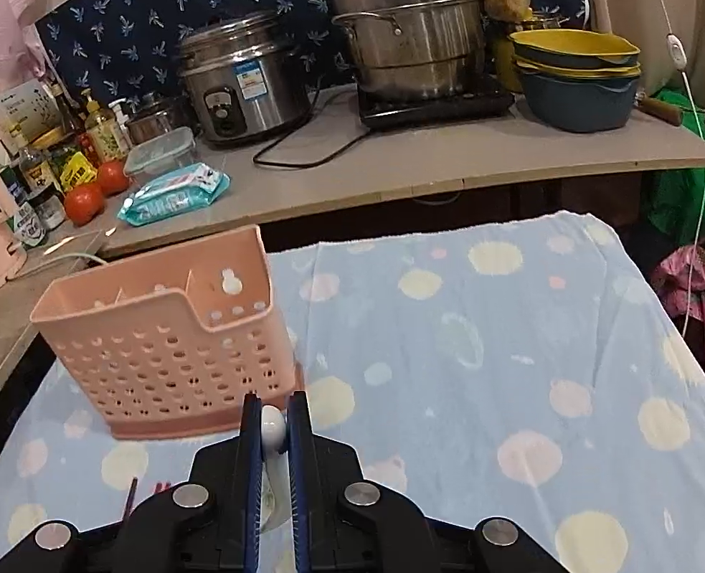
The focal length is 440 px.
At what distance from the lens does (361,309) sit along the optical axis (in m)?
0.442

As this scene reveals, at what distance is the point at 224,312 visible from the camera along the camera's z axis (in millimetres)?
354

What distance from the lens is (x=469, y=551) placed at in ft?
0.209

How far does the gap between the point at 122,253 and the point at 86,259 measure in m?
0.068

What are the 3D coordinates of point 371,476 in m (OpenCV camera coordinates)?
(0.017, 0.134, 0.297)

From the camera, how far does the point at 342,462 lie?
8.5cm

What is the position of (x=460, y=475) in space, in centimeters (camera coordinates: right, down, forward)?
(8.0, 13.0, 28.6)

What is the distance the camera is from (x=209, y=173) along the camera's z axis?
707 mm

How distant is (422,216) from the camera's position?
0.637m

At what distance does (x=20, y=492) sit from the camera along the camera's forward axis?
302mm

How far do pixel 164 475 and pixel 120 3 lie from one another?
3.765 feet

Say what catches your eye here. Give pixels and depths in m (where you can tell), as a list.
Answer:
- rice cooker (243,77): 0.770 m
- blue dotted tablecloth (488,390): 0.341 m
- white spoon (270,427)
- pink perforated utensil basket (166,361): 0.299 m

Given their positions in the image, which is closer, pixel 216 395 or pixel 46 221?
pixel 216 395

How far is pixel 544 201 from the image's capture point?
679 millimetres

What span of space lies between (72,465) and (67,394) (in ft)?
0.327

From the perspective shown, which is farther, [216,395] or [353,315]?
[353,315]

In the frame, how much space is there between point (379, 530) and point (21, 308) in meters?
0.639

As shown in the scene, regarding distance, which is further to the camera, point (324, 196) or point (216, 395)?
point (324, 196)
